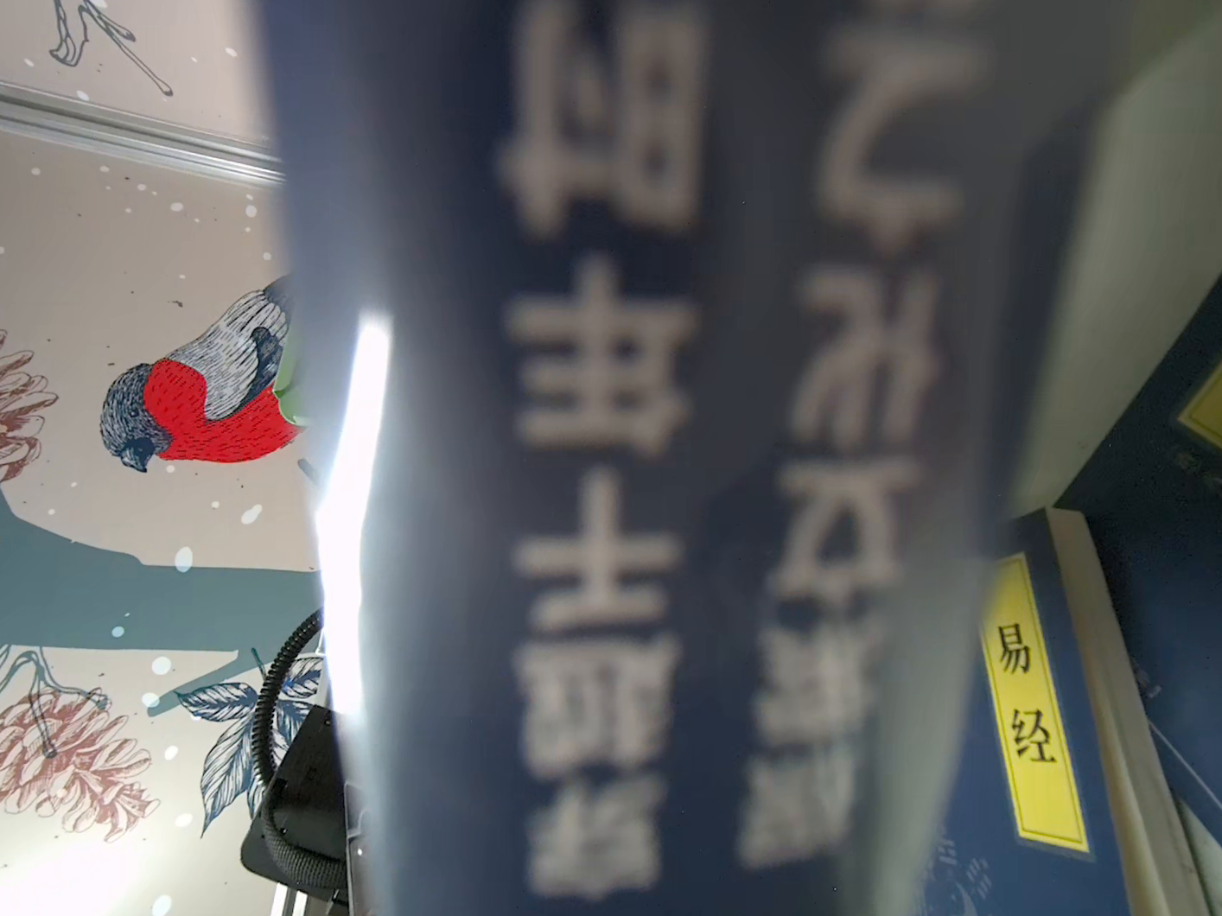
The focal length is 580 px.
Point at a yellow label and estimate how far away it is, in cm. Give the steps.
Position in the image: (1012, 635)
Opposite edges: (995, 715), (1057, 702)
Size in pixels = sqrt((1057 - 995)^2 + (715 - 702)^2) = 63 px
Actual size: about 2.4 cm
Distance = focal length * actual size / size in pixels = 580 * 2.4 / 63 = 22.1 cm
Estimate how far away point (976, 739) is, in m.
0.235
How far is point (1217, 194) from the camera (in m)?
0.201
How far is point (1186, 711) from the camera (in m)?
0.182
